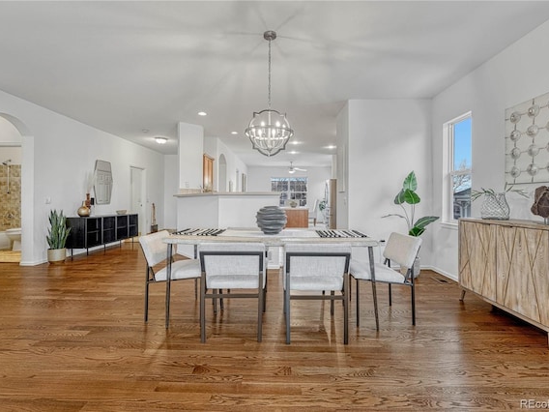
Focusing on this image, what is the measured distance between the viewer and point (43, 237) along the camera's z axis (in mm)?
5367

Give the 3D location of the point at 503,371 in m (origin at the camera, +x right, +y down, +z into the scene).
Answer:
(1.44, 1.04, 1.99)

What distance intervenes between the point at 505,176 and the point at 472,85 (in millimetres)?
1315

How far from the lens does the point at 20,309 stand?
310 cm

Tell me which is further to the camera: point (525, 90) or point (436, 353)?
point (525, 90)

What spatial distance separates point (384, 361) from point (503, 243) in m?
1.51

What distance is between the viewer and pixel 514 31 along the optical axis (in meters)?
2.96

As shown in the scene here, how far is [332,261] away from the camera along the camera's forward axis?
2.39m

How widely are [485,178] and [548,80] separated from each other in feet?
3.85

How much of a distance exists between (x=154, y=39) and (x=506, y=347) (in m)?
3.97

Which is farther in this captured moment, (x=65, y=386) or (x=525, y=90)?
(x=525, y=90)

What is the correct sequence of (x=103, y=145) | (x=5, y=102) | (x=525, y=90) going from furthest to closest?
1. (x=103, y=145)
2. (x=5, y=102)
3. (x=525, y=90)

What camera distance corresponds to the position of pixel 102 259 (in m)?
5.78

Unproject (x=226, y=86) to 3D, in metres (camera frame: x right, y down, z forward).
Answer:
(-0.66, -1.64, 4.34)

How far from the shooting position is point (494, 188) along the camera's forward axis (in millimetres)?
3490

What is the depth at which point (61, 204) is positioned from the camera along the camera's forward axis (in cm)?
574

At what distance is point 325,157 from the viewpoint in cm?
1115

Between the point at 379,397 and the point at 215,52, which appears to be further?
the point at 215,52

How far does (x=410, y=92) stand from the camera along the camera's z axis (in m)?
4.60

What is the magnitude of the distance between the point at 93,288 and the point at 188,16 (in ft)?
10.6

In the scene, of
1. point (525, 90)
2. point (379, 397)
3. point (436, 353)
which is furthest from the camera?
point (525, 90)

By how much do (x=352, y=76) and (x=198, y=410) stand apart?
3.84m

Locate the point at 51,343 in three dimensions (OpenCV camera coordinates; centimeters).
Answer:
(-167, 103, 236)
